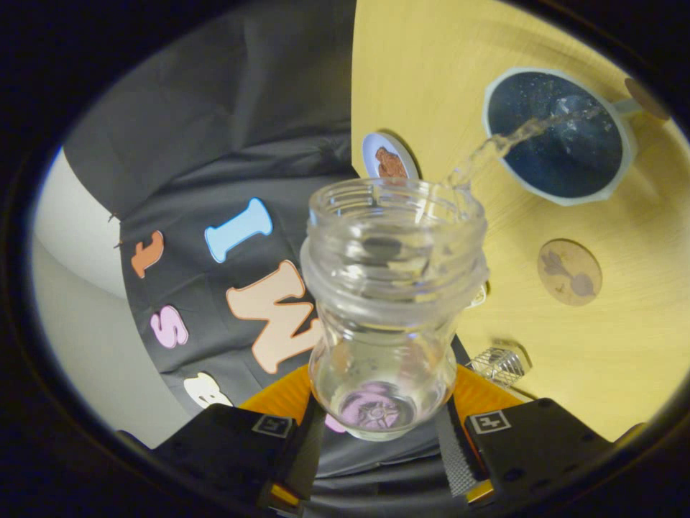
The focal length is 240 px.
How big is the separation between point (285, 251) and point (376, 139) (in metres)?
0.513

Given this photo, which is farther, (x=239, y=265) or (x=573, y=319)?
(x=239, y=265)

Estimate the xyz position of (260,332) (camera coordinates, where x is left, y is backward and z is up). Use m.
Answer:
(0.299, -0.738, -0.281)

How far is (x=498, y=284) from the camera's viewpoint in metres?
0.298

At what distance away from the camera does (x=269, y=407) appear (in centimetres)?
8.1

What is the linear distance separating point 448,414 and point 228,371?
93.0cm

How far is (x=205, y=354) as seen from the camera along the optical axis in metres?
0.753

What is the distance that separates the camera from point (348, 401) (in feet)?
0.277

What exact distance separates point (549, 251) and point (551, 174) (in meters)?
0.146

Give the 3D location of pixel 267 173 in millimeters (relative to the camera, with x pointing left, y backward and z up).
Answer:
(313, -834, 378)

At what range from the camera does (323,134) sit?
2.721 ft

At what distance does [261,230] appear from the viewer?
798 mm

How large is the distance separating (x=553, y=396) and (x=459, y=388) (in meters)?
0.392

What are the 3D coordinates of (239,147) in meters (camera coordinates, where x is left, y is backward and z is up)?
(0.481, -0.845, 0.553)

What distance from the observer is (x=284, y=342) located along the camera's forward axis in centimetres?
72.3

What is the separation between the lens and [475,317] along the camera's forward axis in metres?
0.413

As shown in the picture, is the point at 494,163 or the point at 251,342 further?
the point at 251,342

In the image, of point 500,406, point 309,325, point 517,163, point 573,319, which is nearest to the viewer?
point 500,406

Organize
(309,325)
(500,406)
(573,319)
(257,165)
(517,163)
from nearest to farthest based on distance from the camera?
(500,406), (517,163), (573,319), (309,325), (257,165)

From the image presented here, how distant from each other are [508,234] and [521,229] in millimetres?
27

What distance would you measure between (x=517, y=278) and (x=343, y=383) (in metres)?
0.283

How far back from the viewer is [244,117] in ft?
2.288

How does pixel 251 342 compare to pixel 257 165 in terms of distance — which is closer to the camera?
pixel 251 342
